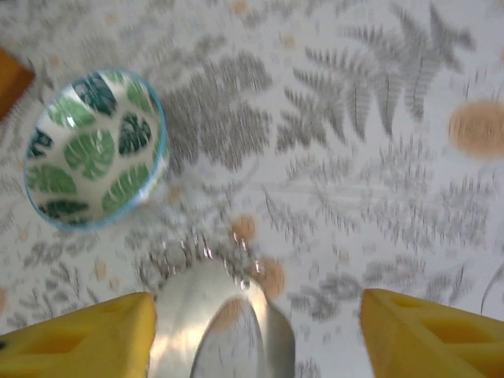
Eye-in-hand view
The horizontal offset in the image from the tool tip to the leaf-patterned bowl at pixel column 94, row 158 is 14 cm to the left.
I can touch the metal cup at pixel column 213, row 311 with my fingertips by moving 3 cm to the left, 10 cm down and 9 cm forward.
The along-axis distance from the fingertips to the leaf-patterned bowl at pixel column 94, row 158 works out to 19 cm.
